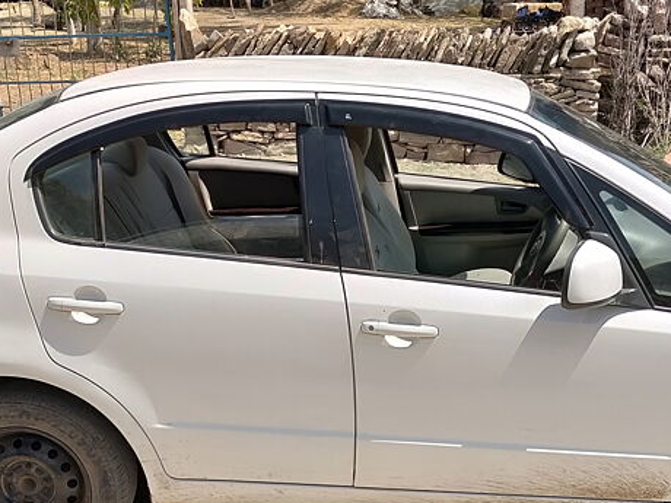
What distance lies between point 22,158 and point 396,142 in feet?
15.3

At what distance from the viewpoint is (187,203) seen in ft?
11.7

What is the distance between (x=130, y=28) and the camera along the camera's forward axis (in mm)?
30432

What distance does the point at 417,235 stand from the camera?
13.6 feet

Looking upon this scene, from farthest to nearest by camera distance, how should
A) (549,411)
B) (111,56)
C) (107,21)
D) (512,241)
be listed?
(107,21) → (111,56) → (512,241) → (549,411)

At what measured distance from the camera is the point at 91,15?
19915 mm

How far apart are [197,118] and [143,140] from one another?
30cm

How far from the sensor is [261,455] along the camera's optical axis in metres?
3.21

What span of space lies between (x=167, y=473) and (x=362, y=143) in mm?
1294

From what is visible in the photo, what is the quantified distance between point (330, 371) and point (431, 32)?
23.5ft

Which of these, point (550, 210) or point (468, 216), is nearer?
point (550, 210)

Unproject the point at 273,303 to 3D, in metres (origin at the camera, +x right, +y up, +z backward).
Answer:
(-0.19, -0.16, -3.09)

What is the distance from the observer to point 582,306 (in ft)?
9.76

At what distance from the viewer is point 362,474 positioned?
320 cm

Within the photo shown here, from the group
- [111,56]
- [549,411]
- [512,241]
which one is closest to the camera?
[549,411]

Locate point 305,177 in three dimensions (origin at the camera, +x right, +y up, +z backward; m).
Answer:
(-0.10, 0.24, -3.21)

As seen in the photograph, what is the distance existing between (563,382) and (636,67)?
7467mm

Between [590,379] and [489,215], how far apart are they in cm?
134

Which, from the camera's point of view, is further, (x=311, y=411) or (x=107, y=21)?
(x=107, y=21)

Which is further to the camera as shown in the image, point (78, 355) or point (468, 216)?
point (468, 216)

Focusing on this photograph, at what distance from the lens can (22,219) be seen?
3.21 meters

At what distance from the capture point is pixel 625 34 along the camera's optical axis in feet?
33.1

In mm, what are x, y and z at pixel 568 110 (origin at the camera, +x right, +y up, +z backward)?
(889, 540, -3769)
